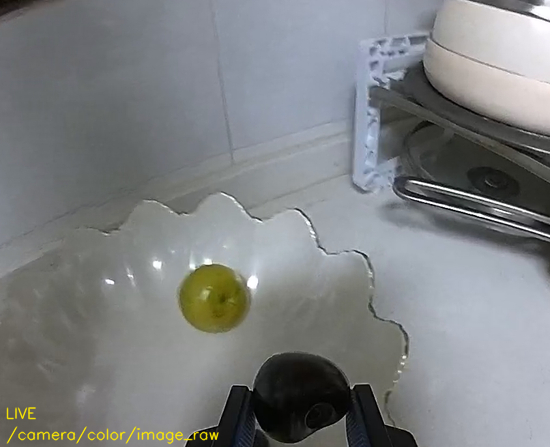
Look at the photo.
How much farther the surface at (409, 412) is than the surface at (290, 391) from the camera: 4.9 inches.
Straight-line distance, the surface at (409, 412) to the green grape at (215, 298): 5.9 inches.
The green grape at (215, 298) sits 10.4 inches from the camera.
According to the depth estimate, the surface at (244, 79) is 14.0 inches from the camera.
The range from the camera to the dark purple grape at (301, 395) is 4.0 inches.
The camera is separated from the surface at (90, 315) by 11.3 inches.
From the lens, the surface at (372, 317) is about 8.7 inches away.
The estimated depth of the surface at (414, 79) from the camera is 12.9 inches.
